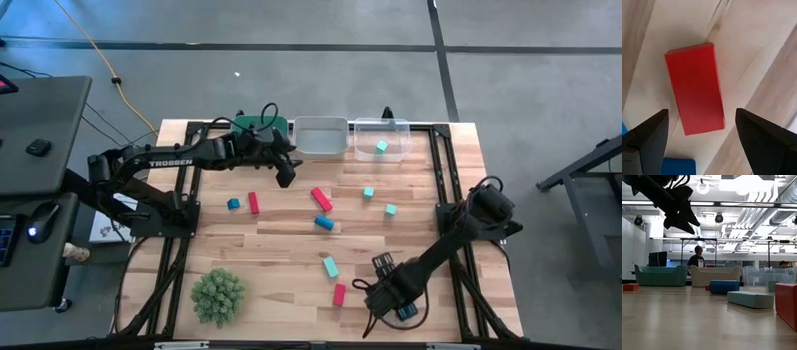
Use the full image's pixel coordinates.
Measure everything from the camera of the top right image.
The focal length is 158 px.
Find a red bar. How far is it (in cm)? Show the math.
Location: (695, 88)
Opposite edges: (688, 46), (705, 132)
Size in pixels = √((705 − 688)² + (132 − 46)²) = 88 px
True size ≈ 6.1 cm
Distance = focal length × true size ÷ size in pixels = 158 × 6.1 ÷ 88 = 11.0 cm
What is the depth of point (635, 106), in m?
0.121
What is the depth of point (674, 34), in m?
0.101
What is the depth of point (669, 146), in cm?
13.6
